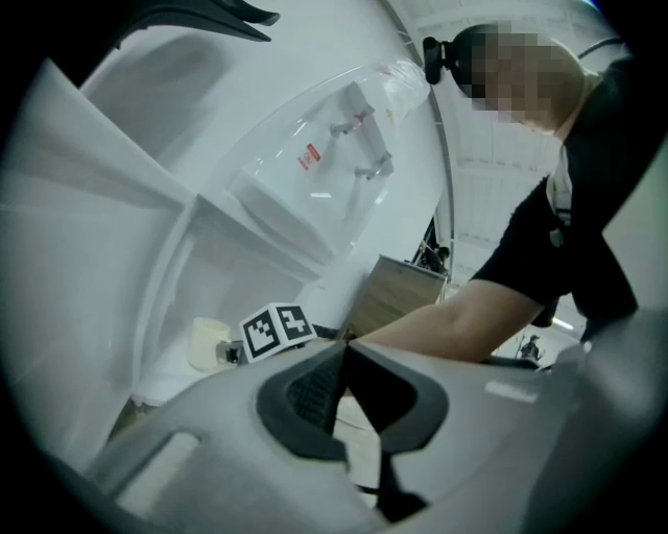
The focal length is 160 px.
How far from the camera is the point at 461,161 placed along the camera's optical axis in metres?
1.740

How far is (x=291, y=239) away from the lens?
21.6cm

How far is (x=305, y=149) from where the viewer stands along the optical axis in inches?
8.68

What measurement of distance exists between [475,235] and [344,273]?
357.9cm

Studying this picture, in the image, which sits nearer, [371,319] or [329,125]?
[329,125]

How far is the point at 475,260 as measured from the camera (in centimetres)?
340.0

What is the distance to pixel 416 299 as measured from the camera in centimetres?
81.2

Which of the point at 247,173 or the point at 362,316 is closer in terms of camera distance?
the point at 247,173

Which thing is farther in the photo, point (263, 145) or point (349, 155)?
point (349, 155)

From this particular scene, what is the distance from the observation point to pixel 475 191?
2.028m

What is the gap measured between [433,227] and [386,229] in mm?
2255

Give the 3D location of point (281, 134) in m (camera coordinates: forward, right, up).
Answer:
(0.174, -0.081, 0.182)

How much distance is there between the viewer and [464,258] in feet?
11.966

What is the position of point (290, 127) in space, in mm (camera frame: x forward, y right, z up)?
(180, -71, 199)

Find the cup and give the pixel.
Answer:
(208, 342)

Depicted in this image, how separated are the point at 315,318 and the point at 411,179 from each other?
146.4cm

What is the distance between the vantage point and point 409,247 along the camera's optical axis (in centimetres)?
170.1

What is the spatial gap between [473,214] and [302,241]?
3.602 metres
